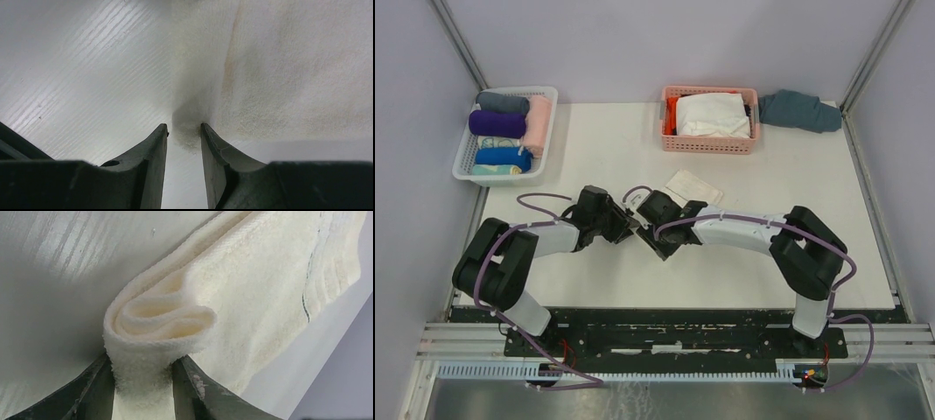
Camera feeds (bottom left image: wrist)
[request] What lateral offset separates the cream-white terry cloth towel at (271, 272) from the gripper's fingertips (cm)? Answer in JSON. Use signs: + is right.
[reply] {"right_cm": 8.7}
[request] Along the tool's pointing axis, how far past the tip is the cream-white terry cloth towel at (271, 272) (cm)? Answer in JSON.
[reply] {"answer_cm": 7.9}
